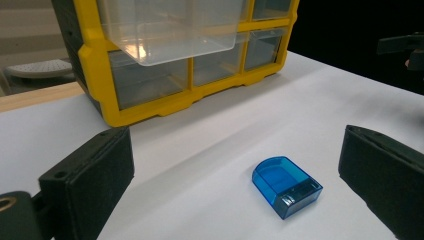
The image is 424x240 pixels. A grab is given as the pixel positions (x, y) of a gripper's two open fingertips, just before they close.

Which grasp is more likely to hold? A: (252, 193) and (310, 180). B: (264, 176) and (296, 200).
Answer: A

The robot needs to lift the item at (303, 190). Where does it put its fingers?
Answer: [[243, 180], [323, 191]]

